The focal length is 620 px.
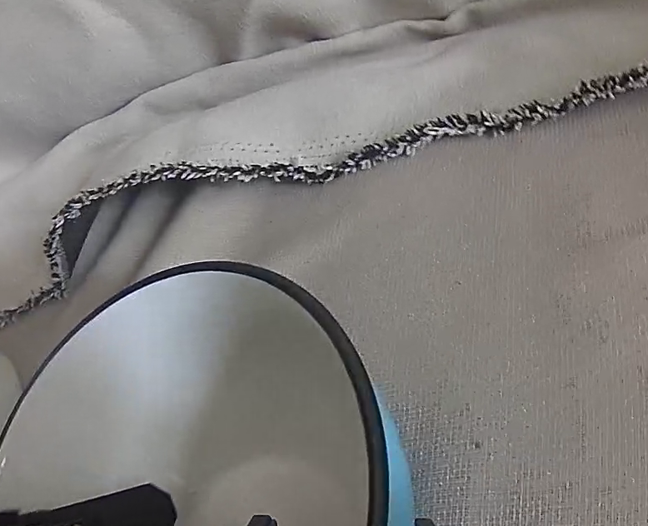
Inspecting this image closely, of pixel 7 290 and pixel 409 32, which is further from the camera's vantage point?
pixel 7 290

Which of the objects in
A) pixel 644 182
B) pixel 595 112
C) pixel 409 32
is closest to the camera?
pixel 644 182

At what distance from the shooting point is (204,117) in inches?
11.31

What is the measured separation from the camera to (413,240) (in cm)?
22.2

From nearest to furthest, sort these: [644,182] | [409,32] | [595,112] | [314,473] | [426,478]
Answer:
[314,473], [426,478], [644,182], [595,112], [409,32]

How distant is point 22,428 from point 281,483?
0.236ft

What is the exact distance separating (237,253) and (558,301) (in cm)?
13.7

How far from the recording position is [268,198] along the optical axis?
27.3 centimetres

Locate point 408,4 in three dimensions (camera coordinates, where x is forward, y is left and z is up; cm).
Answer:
(29.9, -4.1, 13.4)

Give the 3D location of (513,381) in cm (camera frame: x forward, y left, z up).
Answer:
(17.5, -5.6, -3.4)

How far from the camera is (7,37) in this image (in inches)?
12.36

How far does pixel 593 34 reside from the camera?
0.239 m

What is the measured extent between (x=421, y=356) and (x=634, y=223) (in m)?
0.083

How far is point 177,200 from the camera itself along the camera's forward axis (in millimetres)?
296

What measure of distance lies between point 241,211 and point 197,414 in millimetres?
135

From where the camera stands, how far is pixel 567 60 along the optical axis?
23.5 centimetres

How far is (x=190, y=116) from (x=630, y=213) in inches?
8.12

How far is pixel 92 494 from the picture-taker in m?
0.151

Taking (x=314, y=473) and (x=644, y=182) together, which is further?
(x=644, y=182)

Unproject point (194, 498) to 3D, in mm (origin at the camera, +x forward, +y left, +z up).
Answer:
(155, 35, -62)

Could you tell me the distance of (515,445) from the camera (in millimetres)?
163

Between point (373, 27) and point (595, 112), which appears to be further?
point (373, 27)

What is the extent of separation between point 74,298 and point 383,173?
17.2 centimetres
